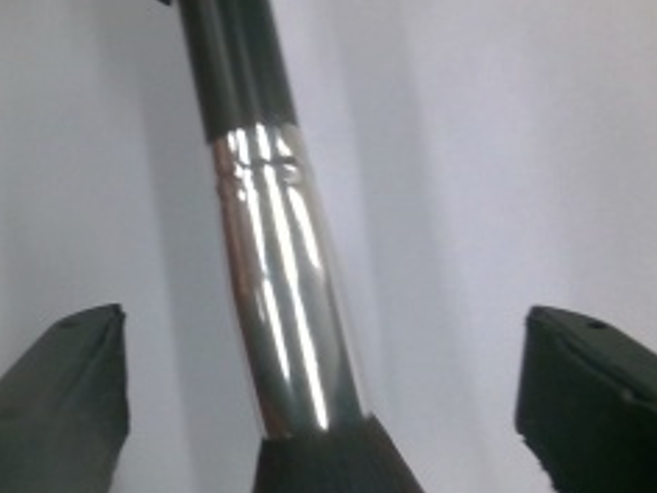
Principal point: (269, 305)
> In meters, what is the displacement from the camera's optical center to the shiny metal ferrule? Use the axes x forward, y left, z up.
(0.096, -0.001, 0.012)
